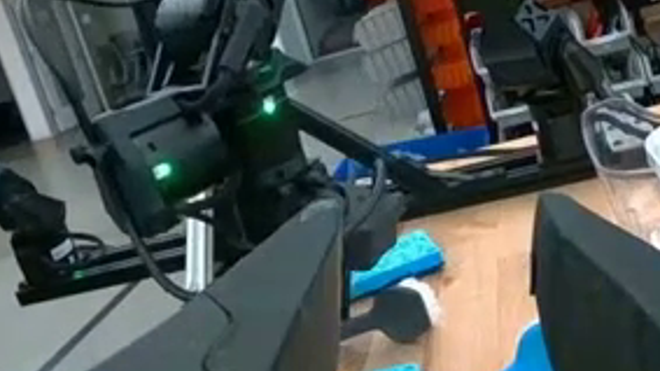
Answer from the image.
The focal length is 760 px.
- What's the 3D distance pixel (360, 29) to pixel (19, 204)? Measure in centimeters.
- Close to 224.3 cm.
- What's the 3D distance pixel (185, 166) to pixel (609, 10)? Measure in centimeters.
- Close to 203.9 cm.
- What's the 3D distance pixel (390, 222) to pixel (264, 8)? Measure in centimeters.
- Close to 16.0 cm.
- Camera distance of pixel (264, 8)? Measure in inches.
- The camera is 18.4 in from pixel (264, 8).
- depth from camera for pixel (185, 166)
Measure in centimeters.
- Roughly 44.4 cm.
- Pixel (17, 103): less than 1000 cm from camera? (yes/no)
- yes
